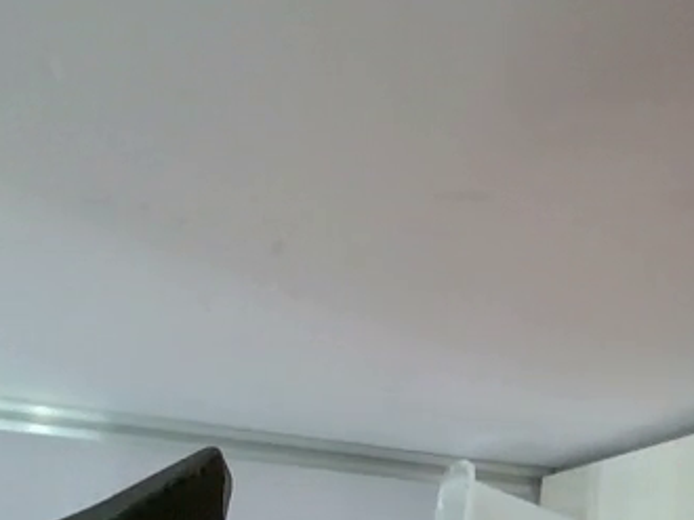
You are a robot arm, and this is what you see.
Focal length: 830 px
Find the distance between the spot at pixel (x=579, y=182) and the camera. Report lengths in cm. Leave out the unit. 19.4
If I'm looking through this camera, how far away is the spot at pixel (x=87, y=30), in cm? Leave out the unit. 17.2
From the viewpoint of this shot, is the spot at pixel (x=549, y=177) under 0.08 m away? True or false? false
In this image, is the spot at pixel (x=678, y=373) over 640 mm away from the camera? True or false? false
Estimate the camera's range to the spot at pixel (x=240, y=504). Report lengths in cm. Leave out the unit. 87.0
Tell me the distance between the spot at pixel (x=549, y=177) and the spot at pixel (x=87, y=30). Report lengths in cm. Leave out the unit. 10.2
